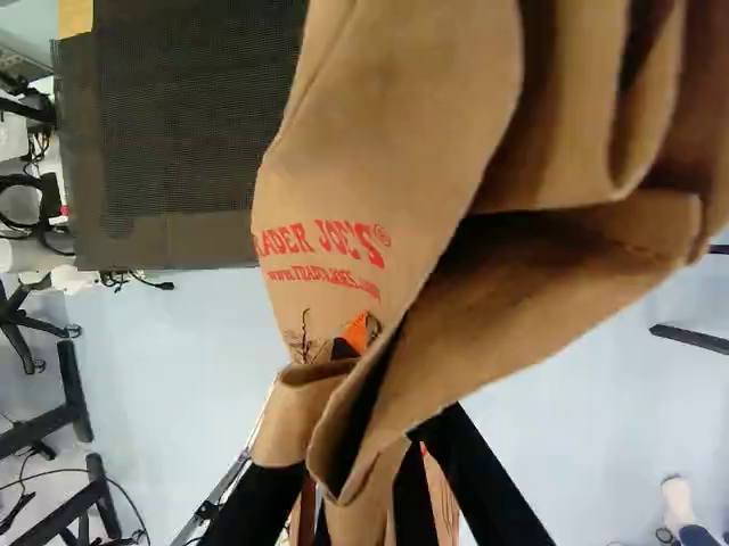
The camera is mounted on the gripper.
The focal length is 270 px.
the point at column 257, row 294 further from lens than the point at column 416, row 499
(Y/N)
Y

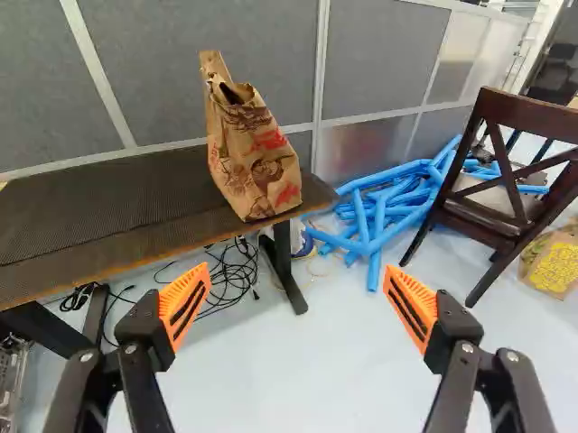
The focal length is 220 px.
the point at column 464, row 33 further from lens than the point at column 337, row 12
(Y/N)
Y

